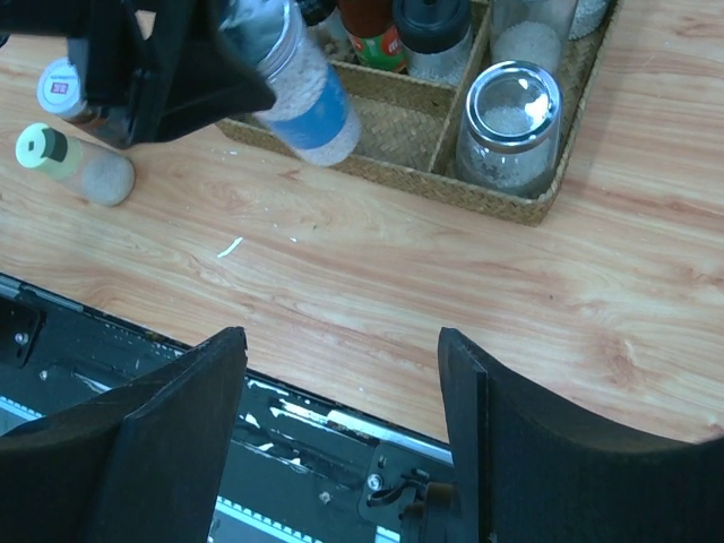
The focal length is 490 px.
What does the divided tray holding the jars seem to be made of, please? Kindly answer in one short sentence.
It seems to be made of woven straw or a similar plant fibre.
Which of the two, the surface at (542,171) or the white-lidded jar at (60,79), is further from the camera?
the white-lidded jar at (60,79)
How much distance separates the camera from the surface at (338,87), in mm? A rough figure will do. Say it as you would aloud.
three hundred thirty-two millimetres
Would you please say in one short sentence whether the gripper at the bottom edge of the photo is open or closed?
The gripper at the bottom edge is open.
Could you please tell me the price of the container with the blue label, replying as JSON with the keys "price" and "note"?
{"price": null, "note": "I'm sorry, but the price can't be told from this photo."}
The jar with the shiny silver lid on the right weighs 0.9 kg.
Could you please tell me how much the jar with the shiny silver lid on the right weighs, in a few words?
It weighs 0.9 kg.
